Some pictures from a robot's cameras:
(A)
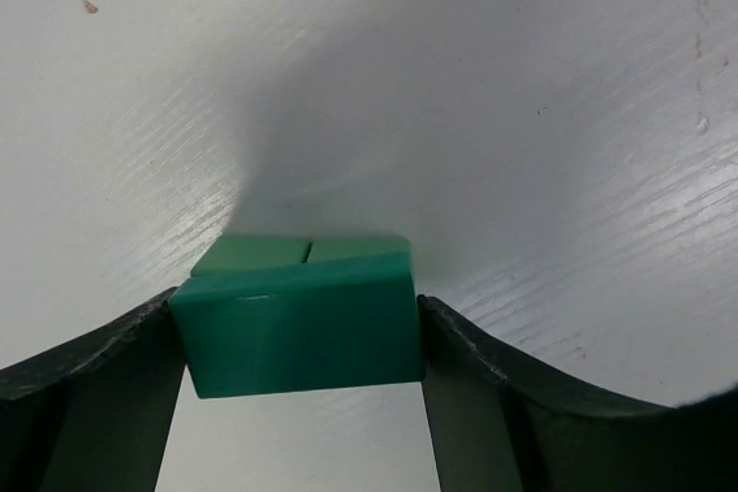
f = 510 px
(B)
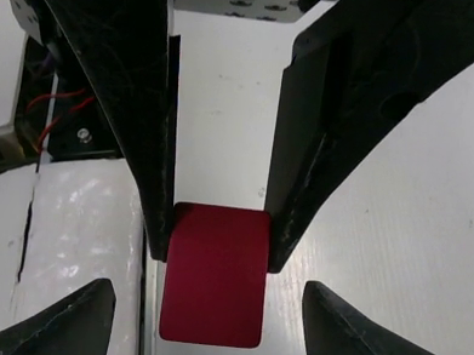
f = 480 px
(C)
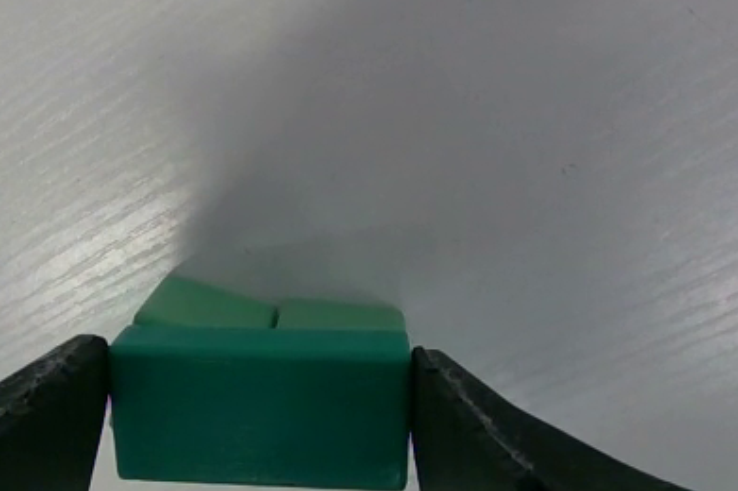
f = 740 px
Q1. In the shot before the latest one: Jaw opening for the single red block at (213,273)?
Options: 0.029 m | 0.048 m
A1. 0.029 m

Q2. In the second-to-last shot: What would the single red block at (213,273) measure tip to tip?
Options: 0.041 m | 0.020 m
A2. 0.041 m

